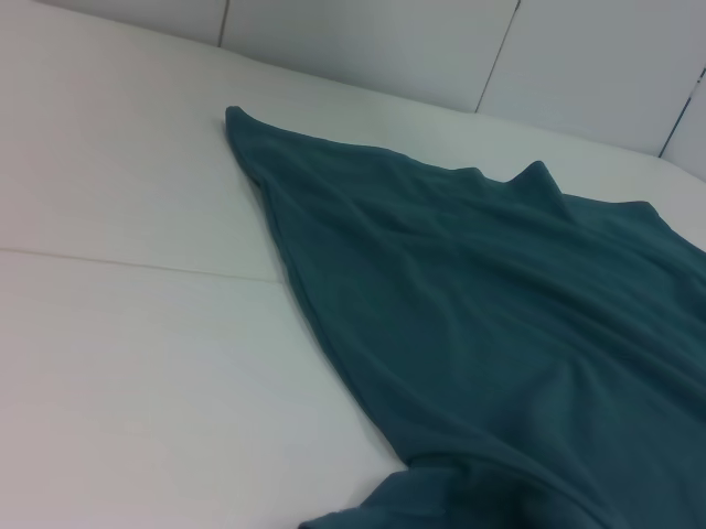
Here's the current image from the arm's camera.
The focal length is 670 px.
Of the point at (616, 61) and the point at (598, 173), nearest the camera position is the point at (598, 173).
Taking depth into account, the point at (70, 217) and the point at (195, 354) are 13.4 cm apart.
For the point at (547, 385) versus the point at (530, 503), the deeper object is the point at (547, 385).
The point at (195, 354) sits 30.6 cm from the camera.
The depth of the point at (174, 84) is 67.9 cm.
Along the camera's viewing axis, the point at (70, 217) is 38.2 cm out.
